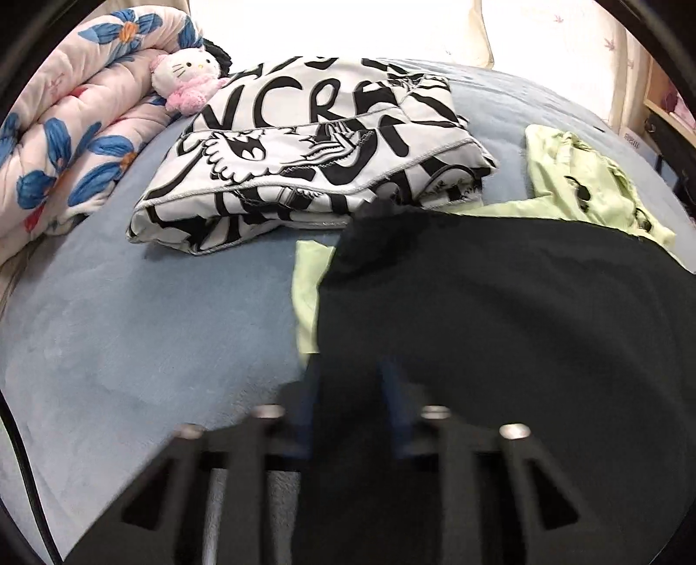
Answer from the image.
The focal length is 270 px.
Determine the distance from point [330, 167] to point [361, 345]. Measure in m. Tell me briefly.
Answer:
~0.136 m
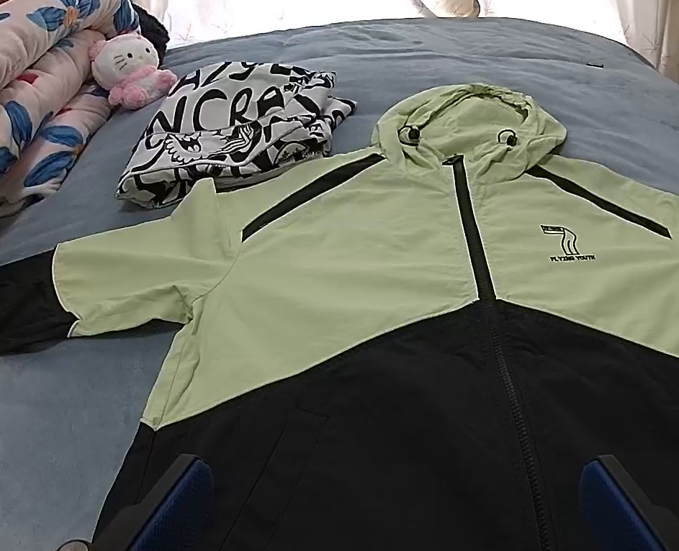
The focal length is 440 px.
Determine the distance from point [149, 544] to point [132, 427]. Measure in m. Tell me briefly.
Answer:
~0.285 m
